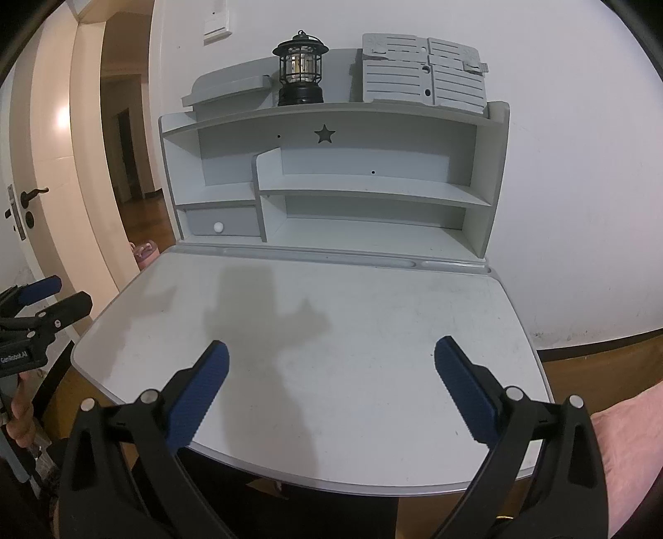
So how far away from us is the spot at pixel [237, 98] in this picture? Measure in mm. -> It's roughly 502mm from the lens.
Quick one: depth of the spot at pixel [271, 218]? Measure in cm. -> 57.2cm from the camera.
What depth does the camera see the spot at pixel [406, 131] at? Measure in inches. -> Roughly 19.8in.
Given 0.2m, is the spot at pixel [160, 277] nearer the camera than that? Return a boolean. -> False
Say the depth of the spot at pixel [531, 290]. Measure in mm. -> Its depth is about 697mm.
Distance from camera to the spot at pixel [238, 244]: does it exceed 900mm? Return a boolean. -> False
